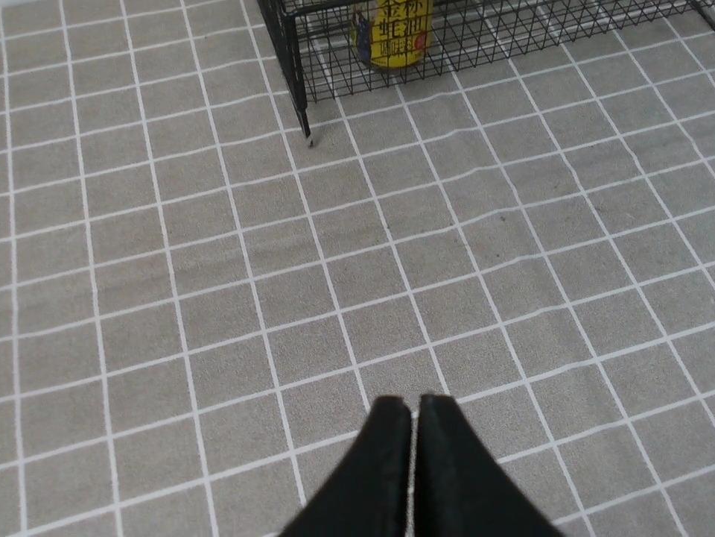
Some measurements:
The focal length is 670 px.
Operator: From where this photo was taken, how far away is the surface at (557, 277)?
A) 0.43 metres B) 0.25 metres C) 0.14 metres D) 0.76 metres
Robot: A
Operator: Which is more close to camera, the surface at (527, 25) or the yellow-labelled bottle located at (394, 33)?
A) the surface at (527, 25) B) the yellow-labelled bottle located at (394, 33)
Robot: B
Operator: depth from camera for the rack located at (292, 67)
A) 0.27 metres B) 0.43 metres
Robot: B
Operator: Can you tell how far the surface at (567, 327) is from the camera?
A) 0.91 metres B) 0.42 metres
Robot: B
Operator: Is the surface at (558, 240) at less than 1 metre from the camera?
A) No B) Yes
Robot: B
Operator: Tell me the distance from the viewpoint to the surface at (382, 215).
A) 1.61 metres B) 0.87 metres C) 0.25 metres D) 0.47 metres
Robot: D
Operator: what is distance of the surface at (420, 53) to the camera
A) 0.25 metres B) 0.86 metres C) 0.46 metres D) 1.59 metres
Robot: C
